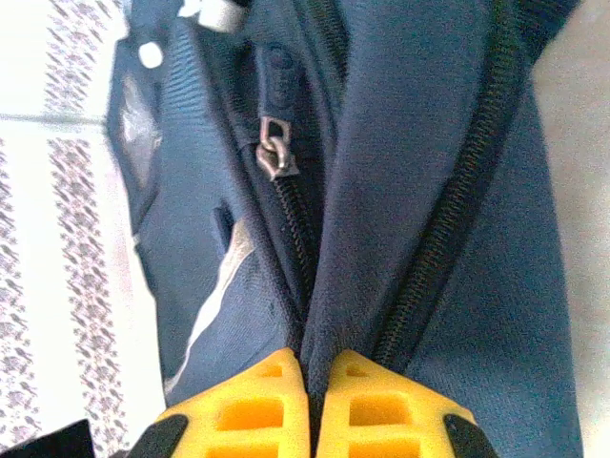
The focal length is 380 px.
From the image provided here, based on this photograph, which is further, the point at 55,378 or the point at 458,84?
the point at 55,378

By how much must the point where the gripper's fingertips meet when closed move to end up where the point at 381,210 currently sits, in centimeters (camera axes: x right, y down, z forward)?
(2.1, -4.2, 1.2)

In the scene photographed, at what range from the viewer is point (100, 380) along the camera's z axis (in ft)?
2.32

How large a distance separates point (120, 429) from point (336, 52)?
82.7 cm

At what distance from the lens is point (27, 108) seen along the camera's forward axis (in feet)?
2.11

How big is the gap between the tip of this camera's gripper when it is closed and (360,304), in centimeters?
2.3

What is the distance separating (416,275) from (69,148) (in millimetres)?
789

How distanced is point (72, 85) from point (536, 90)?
0.67 metres

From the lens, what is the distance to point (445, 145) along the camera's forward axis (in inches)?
4.33

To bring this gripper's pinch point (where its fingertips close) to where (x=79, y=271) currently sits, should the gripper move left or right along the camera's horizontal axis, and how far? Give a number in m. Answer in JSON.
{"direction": "left", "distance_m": 0.428}

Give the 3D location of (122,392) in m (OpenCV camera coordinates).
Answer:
(-0.357, 0.312, 0.726)

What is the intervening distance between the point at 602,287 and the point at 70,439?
28.6 centimetres

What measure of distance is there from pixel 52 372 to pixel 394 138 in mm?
787

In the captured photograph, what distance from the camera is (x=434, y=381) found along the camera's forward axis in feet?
0.38

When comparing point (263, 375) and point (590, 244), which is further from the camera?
point (590, 244)

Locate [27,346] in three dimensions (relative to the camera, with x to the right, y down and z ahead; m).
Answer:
(-0.486, 0.199, 0.648)

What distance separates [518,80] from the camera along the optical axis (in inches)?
4.47

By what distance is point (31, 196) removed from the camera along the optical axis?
0.67 m

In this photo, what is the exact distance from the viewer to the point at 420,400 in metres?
0.07

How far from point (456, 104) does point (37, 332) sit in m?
0.79

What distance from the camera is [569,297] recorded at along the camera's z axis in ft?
0.44

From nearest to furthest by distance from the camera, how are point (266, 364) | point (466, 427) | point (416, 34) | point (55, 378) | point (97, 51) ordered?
1. point (466, 427)
2. point (266, 364)
3. point (416, 34)
4. point (97, 51)
5. point (55, 378)

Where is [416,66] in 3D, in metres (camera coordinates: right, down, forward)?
(0.031, -0.047, 0.106)

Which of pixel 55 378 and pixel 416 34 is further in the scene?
pixel 55 378

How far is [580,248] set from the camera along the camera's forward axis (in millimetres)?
129

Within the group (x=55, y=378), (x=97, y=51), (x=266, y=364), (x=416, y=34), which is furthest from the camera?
(x=55, y=378)

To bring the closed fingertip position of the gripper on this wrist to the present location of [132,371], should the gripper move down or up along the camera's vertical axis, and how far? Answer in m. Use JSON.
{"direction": "down", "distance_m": 0.240}
